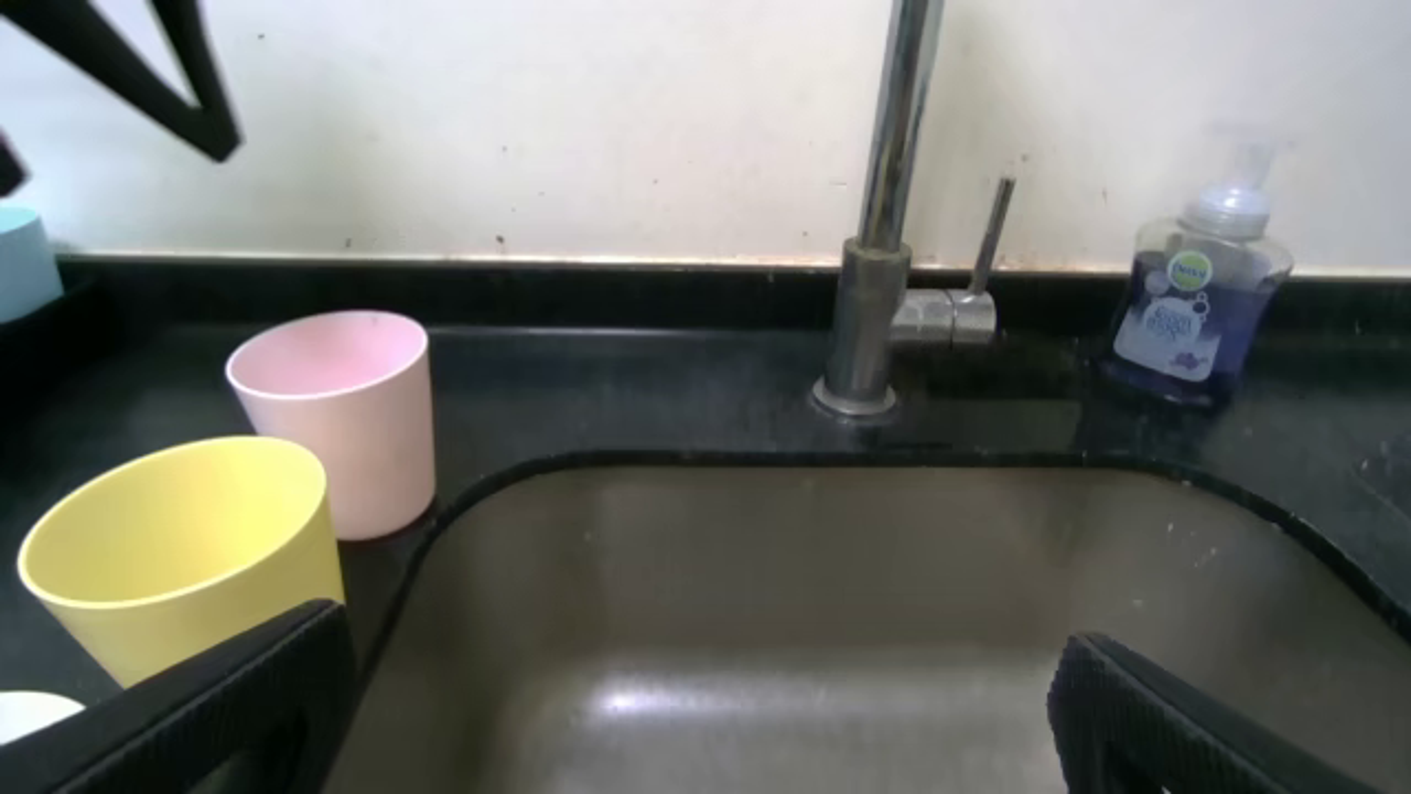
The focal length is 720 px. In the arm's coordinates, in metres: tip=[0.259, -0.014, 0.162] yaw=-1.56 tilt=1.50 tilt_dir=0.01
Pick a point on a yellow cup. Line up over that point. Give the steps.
Yellow cup: at (184, 548)
Where the gripper would land: below the image
Error right in the image ≈ -0.175 m
Error up in the image ≈ 0.105 m
Image right, in the arm's axes = (cos(yaw), sin(yaw)) = (cos(-1.56), sin(-1.56)) = (0.011, -1.000)
Image up, in the arm's axes = (-sin(yaw), cos(yaw)) = (1.000, 0.011)
Move = error right · image right + error up · image up = -0.175 · (0.011, -1.000) + 0.105 · (1.000, 0.011) = (0.103, 0.176) m
Goal = tip + move = (0.259, -0.014) + (0.103, 0.176) = (0.362, 0.162) m
Distance to move = √(0.103² + 0.176²) = 0.204 m
Lined up to begin with (within 0.02 m)? 0.204 ≥ 0.02, so no
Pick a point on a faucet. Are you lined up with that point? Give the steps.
Faucet: at (885, 312)
Where the gripper would land: below the image
Error right in the image ≈ 0.094 m
Error up in the image ≈ 0.299 m
Image right, in the arm's axes = (cos(yaw), sin(yaw)) = (cos(-1.56), sin(-1.56)) = (0.011, -1.000)
Image up, in the arm's axes = (-sin(yaw), cos(yaw)) = (1.000, 0.011)
Move = error right · image right + error up · image up = 0.094 · (0.011, -1.000) + 0.299 · (1.000, 0.011) = (0.300, -0.091) m
Goal = tip + move = (0.259, -0.014) + (0.300, -0.091) = (0.559, -0.105) m
Distance to move = √(0.300² + (-0.091)²) = 0.313 m
Lined up (within 0.02 m)? 0.313 ≥ 0.02, so no
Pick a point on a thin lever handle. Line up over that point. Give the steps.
Thin lever handle: at (1006, 184)
Where the gripper would land: below the image
Error right in the image ≈ 0.155 m
Error up in the image ≈ 0.320 m
Image right, in the arm's axes = (cos(yaw), sin(yaw)) = (cos(-1.56), sin(-1.56)) = (0.011, -1.000)
Image up, in the arm's axes = (-sin(yaw), cos(yaw)) = (1.000, 0.011)
Move = error right · image right + error up · image up = 0.155 · (0.011, -1.000) + 0.320 · (1.000, 0.011) = (0.322, -0.151) m
Goal = tip + move = (0.259, -0.014) + (0.322, -0.151) = (0.581, -0.165) m
Distance to move = √(0.322² + (-0.151)²) = 0.356 m
Lined up to begin with (within 0.02 m)? 0.356 ≥ 0.02, so no
